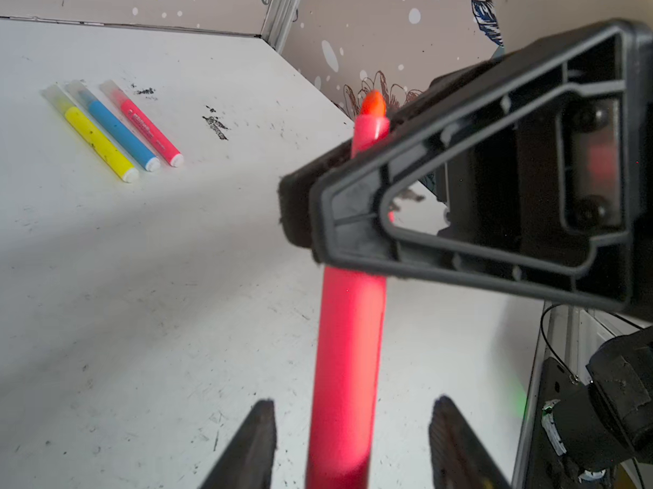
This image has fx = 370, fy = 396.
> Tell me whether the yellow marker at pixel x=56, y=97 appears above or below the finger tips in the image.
Above
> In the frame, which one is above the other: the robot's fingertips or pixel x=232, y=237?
Pixel x=232, y=237
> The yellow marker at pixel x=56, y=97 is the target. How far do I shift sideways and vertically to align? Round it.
Left by 29 cm and up by 1 cm
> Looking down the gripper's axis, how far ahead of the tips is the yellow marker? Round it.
Approx. 32 cm
